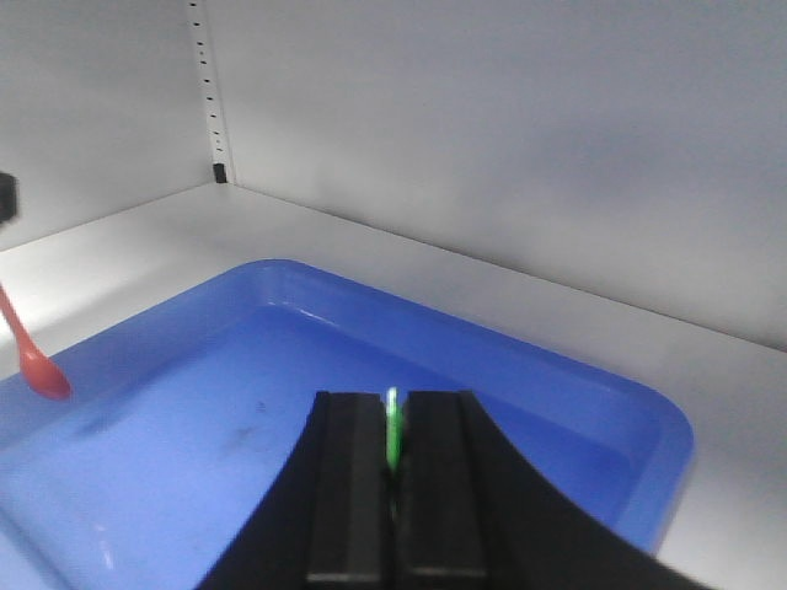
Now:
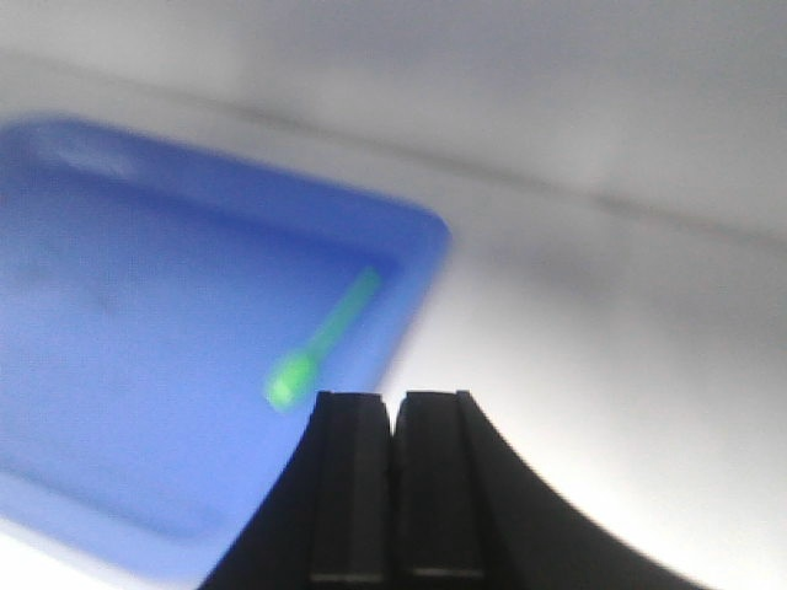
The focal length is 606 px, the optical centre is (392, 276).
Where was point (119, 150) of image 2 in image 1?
[333, 296]
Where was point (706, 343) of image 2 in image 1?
out of view
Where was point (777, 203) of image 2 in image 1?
out of view
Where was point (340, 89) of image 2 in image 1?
[558, 229]
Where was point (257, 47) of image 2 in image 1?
[473, 186]
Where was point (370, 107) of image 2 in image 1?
[593, 250]
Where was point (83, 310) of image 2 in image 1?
hidden
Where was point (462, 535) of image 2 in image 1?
on the gripper
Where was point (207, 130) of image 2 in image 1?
[417, 269]
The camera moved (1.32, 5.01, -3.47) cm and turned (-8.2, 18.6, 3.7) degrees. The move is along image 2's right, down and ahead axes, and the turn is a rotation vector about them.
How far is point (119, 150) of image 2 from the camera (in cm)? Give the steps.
Match in image 1: (333, 296)
Lens distortion: small
Corrected for the turn = (333, 296) rotated by (8.2, -18.6, -3.7) degrees = (118, 217)
Parallax in y = 217 - 150 = 67 px
Pixels from centre = 217 - 276 = -59 px
Depth = (focal length × move down - pixels from centre × move ahead) / parallax = (606 × 5.01 - (-59) × (-3.47)) / 67 = (3036.06 - 204.73) / 67 = 2831.33 / 67 = 42.3 cm
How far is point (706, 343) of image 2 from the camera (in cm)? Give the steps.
Match in image 1: out of view, so can't triangulate
Estimated depth ≈ 35.5 cm
